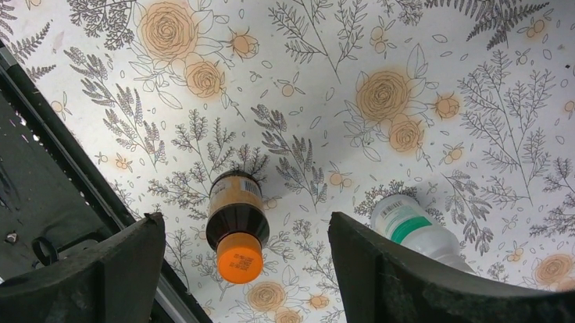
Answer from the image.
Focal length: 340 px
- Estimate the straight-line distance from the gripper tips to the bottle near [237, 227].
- 2.8 inches
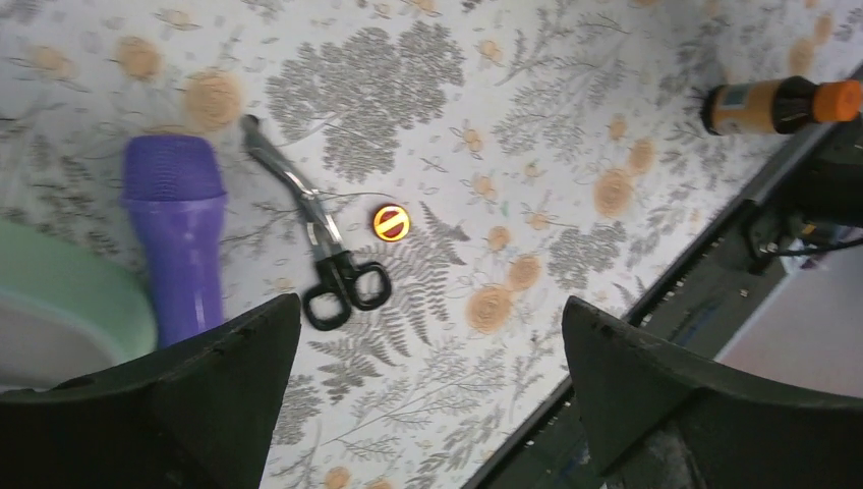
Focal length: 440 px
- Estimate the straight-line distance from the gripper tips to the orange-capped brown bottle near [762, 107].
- 14.1 inches
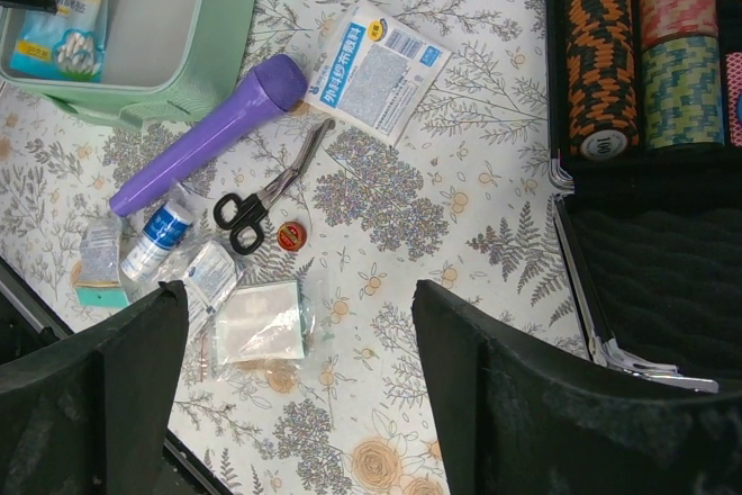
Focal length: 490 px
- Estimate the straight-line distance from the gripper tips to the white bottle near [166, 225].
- 13.2 inches
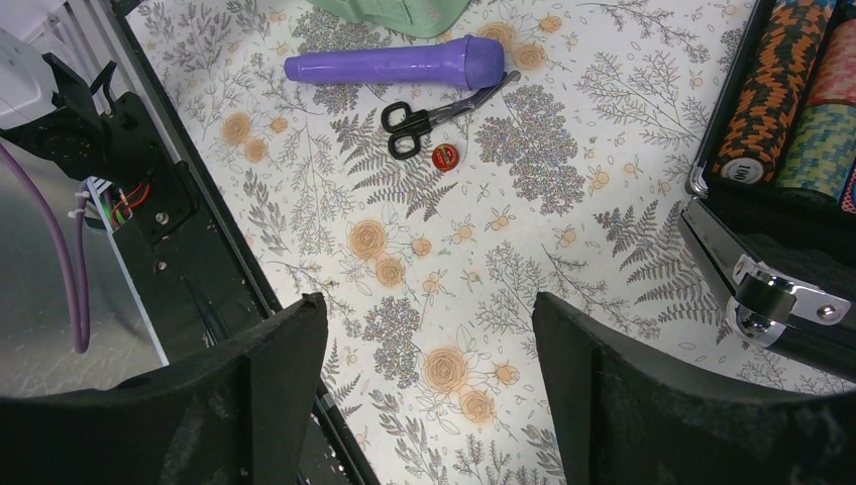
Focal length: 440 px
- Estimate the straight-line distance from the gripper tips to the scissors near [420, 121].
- 12.8 inches
